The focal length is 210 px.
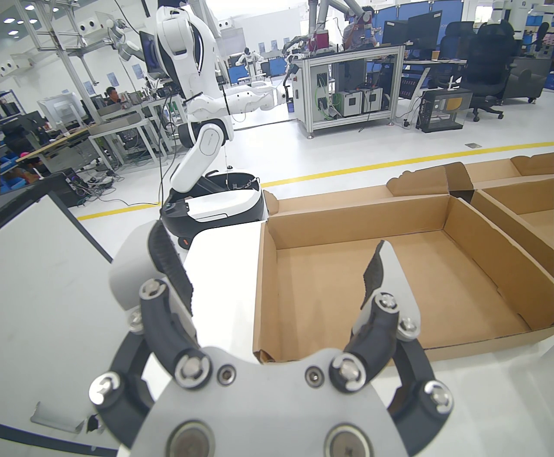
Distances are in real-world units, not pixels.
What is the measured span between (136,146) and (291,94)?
2.833 meters

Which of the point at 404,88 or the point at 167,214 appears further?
the point at 404,88

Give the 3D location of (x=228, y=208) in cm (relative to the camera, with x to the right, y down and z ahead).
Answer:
(-25.0, -14.2, 127.4)

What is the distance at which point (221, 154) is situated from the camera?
2.917 m

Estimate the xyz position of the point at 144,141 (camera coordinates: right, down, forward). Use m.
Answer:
(-1.846, -1.334, 2.980)

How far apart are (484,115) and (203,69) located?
3.850 metres

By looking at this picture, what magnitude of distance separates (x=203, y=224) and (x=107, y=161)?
10.351 ft

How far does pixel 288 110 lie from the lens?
3.942 meters

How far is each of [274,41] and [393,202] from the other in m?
5.444

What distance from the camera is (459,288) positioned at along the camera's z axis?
0.269 meters

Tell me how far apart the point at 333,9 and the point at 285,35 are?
1.515 m

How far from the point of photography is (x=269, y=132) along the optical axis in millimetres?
3270

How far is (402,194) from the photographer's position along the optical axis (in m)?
0.458

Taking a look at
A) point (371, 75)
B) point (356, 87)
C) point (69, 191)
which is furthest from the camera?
point (371, 75)

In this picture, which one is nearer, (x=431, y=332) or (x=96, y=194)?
(x=431, y=332)

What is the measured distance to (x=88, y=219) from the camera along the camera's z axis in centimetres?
222.3

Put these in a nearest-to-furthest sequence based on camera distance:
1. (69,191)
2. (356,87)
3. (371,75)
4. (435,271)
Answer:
(435,271) → (69,191) → (356,87) → (371,75)

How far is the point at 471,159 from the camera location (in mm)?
1864

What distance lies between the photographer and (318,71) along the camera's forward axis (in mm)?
2450

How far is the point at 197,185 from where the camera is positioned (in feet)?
4.617

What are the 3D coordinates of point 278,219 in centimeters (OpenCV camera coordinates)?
(1.6, -2.2, 37.1)

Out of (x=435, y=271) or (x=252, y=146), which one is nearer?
(x=435, y=271)

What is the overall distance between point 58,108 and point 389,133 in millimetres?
4714
